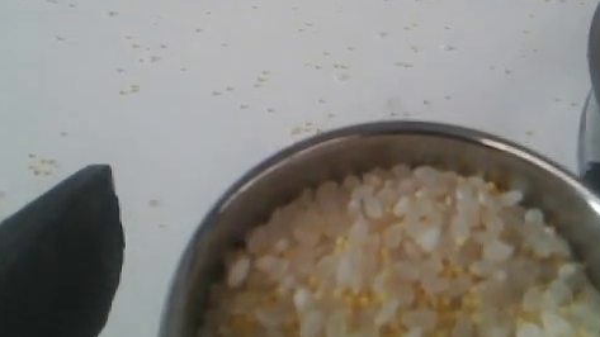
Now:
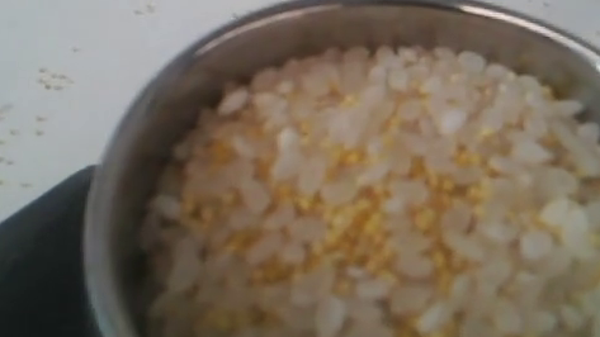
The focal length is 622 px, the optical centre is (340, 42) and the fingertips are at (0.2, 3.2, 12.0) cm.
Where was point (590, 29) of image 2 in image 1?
[549, 96]
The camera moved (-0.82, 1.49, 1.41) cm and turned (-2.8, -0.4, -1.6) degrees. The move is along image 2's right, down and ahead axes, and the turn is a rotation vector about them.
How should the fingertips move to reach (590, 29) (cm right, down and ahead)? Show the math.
Match in image 1: (549, 96)
Lens distortion: small
Corrected for the turn = (549, 96) rotated by (2.8, 0.4, 1.6) degrees = (552, 71)
Parallax in y = 71 − 29 = 42 px
Pixels from centre = 71 − 42 = 29 px
Depth = (focal length × move down − pixels from centre × move ahead) ÷ parallax = (622 × 1.49 − 29 × 1.41) ÷ 42 = (926.78 − 40.89) ÷ 42 = 885.89 ÷ 42 = 21.1 cm
Right of the camera = (x − centre x) × depth ÷ focal length = (590 − 340) × 21.1 ÷ 622 = 8.5 cm
Down from the camera = (y − centre y) × depth ÷ focal length = (29 − 42) × 21.1 ÷ 622 = -0.4 cm
Offset = (right, down, depth) − fingertips = (8.5, -0.4, 21.1) − (0.2, 3.2, 12.0) = (8.3, -3.6, 9.1) cm
Would the fingertips close on that exact spot? no
